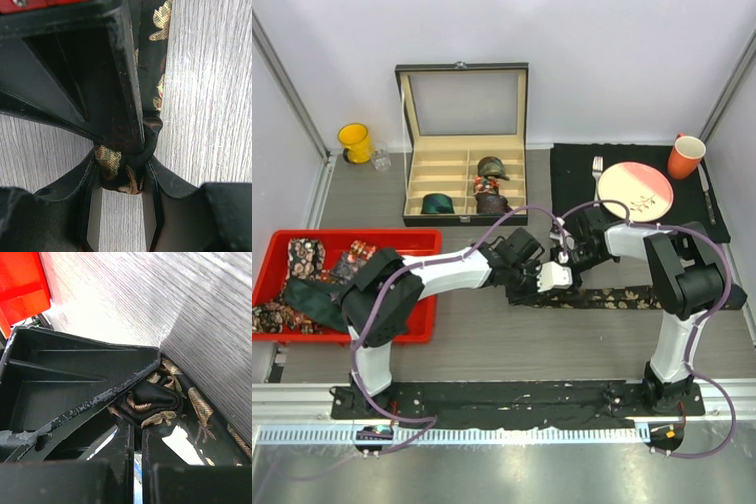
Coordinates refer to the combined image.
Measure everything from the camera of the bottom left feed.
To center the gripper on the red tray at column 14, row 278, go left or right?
left
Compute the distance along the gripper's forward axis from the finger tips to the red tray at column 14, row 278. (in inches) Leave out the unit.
8.1
